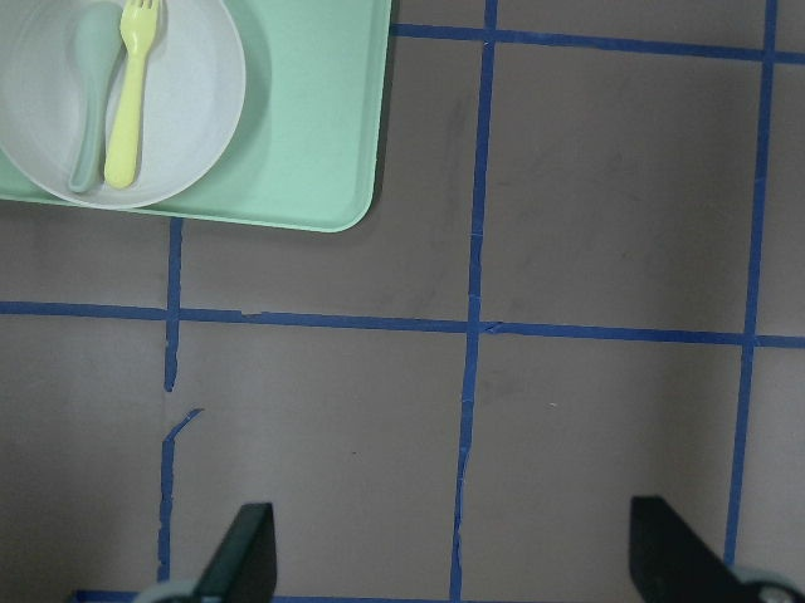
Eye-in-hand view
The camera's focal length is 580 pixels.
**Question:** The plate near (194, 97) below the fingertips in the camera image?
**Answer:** no

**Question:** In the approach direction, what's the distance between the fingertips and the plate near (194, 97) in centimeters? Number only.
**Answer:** 32.2

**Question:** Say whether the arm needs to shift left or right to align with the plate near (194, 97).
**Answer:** left

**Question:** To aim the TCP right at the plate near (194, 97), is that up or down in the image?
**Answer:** up

